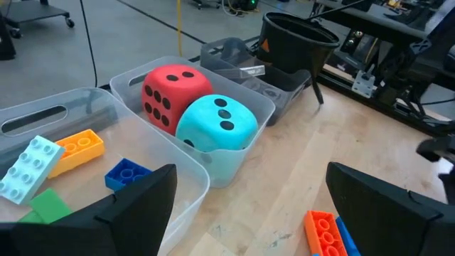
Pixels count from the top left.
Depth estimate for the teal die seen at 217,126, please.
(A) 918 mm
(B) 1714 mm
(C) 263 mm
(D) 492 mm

(C)

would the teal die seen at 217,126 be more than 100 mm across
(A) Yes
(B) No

(B)

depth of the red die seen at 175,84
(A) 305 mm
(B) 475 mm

(A)

